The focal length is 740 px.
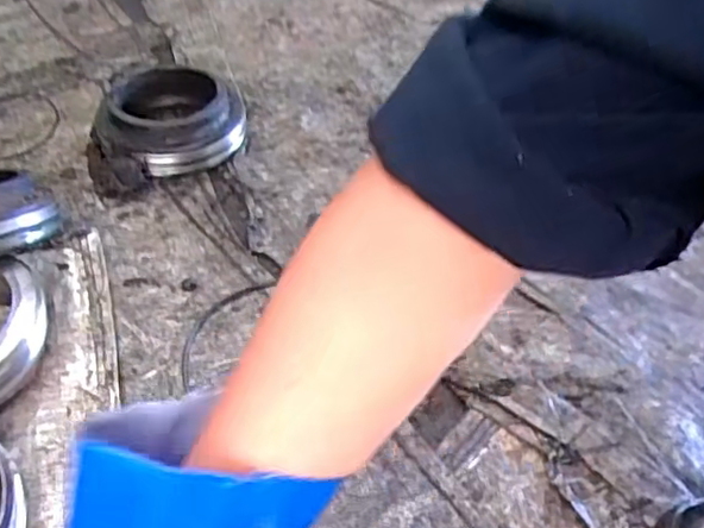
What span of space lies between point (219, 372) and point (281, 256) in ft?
0.46

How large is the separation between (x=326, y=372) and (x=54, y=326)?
1.353ft

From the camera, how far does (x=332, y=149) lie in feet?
2.61

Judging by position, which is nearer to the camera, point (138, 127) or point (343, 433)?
point (343, 433)

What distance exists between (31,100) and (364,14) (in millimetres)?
453

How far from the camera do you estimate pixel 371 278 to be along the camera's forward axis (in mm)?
265

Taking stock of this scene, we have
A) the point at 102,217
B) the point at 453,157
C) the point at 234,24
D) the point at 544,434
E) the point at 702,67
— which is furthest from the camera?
the point at 234,24

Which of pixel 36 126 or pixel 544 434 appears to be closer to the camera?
pixel 544 434

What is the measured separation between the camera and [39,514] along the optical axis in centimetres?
49.5

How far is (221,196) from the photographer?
73.4 centimetres

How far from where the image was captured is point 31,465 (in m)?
0.52

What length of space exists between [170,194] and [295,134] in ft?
0.52

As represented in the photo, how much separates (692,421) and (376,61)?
560mm

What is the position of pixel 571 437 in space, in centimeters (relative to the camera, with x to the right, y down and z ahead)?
(16.2, 12.8, 55.9)

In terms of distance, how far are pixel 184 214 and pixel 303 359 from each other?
47.7 cm

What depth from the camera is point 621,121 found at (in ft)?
0.68

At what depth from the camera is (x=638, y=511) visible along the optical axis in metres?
0.52

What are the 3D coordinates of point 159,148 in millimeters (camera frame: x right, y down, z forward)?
(-191, -115, 730)

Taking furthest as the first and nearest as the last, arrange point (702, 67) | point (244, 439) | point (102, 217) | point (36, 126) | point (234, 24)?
point (234, 24) → point (36, 126) → point (102, 217) → point (244, 439) → point (702, 67)

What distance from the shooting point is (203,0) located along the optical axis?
1047 mm

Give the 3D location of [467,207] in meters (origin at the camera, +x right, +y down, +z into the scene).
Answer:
(0.037, -0.018, 0.241)

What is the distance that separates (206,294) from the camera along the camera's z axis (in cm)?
64.5

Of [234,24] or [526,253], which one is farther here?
[234,24]
